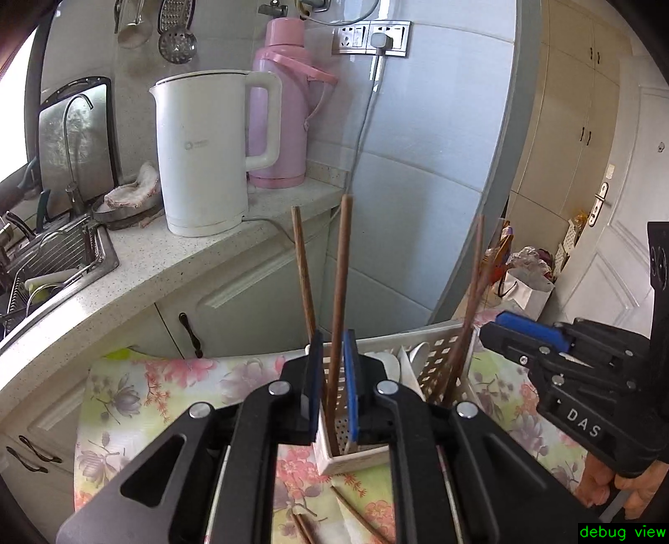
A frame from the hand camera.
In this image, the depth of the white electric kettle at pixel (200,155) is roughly 0.29m.
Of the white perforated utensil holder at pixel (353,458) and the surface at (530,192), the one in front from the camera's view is the white perforated utensil holder at pixel (353,458).
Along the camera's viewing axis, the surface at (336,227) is 0.64m out.
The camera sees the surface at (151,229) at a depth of 0.37m.
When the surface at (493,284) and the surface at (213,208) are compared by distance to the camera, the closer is the surface at (213,208).
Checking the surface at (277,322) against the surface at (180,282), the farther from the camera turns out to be the surface at (277,322).
